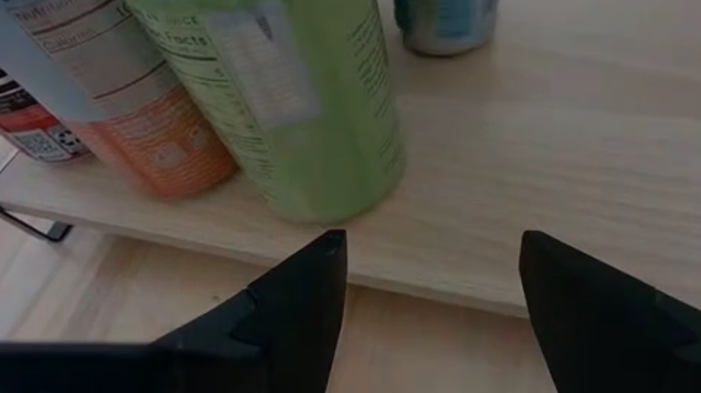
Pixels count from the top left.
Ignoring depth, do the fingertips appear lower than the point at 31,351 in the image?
No.

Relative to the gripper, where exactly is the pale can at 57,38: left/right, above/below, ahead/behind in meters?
Left: 0.107 metres, up: 0.046 metres, forward: 0.042 metres.

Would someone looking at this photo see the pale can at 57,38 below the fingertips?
No.

